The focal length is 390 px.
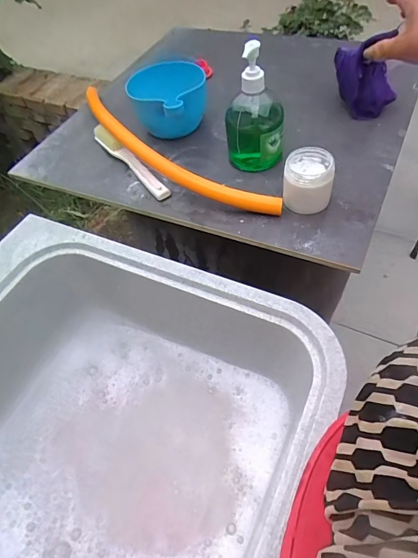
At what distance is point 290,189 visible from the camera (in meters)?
0.507

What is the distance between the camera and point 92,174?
2.115 ft

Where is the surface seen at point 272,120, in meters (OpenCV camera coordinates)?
(0.092, -0.231, 0.564)

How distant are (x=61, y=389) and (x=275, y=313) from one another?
0.394m

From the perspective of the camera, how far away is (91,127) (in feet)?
2.410

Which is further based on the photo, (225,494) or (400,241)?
(400,241)

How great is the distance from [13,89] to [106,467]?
2044mm

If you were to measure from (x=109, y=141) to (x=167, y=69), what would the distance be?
0.168m

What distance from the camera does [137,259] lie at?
0.577m

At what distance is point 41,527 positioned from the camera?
531mm

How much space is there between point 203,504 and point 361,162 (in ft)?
1.795

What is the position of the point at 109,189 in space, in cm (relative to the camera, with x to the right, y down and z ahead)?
(-15.6, -14.0, 61.1)

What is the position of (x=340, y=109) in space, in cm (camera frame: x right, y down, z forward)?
(23.7, -30.6, 69.7)

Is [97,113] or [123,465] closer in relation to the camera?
[123,465]

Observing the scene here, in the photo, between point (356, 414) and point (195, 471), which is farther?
point (195, 471)

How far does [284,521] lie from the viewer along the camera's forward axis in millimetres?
358

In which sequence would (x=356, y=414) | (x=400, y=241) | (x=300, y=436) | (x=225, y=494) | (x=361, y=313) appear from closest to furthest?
(x=356, y=414) < (x=300, y=436) < (x=225, y=494) < (x=361, y=313) < (x=400, y=241)

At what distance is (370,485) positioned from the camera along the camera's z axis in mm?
205

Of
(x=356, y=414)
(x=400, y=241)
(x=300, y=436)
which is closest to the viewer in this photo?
(x=356, y=414)

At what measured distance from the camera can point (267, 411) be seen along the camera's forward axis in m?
0.584

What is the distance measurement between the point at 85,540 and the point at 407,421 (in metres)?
0.500

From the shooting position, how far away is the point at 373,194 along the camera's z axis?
1.775ft

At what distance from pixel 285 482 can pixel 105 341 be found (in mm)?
422
